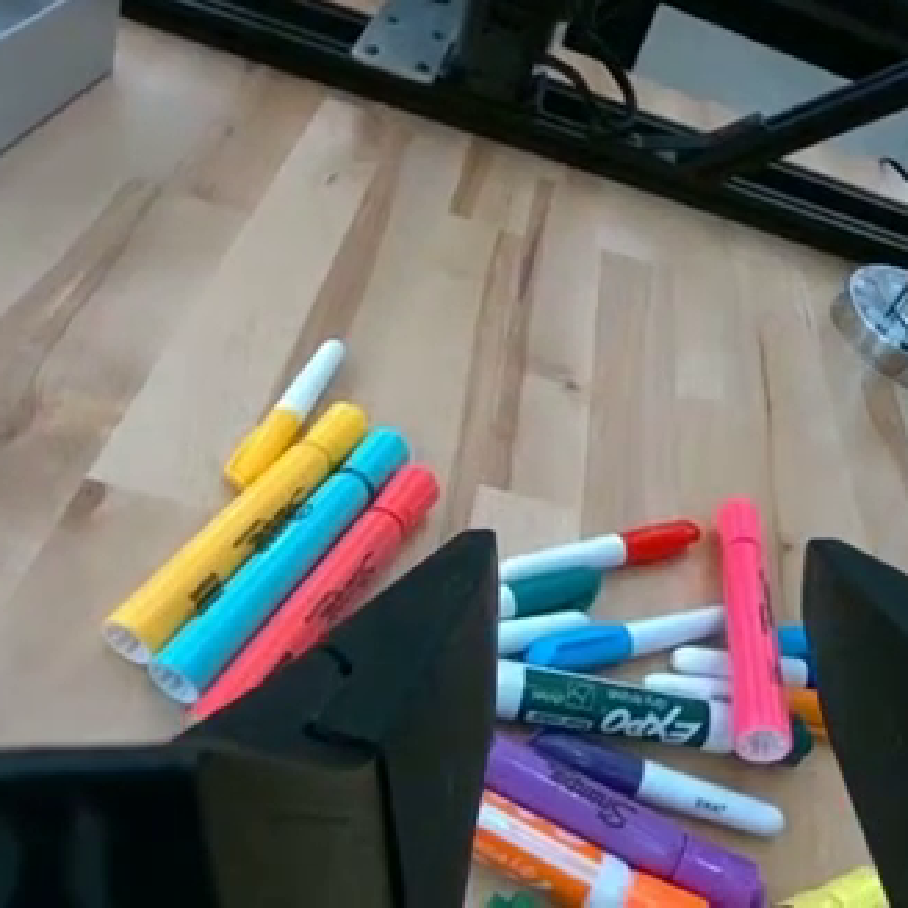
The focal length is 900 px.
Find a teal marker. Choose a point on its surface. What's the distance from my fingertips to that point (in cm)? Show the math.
Where the fingertips would meet: at (664, 574), depth ~ 11.0 cm
Teal marker: at (206, 643), depth ~ 25.6 cm
Ahead = object depth - fingertip depth = 25.6 - 11.0 = 14.6 cm
Right of the fingertips ~ -11.7 cm
Down from the fingertips ~ 4.6 cm
Distance = sqrt(ahead**2 + right**2 + down**2) = sqrt(14.6**2 + (-11.7)**2 + 4.6**2) = 19.3 cm
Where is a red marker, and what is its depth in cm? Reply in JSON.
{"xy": [330, 593], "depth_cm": 28.2}
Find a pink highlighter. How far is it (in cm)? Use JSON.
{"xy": [759, 710], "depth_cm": 28.5}
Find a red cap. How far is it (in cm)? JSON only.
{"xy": [657, 543], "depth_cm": 35.0}
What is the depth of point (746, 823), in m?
0.282
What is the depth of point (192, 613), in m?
0.266
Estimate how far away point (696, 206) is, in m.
0.577
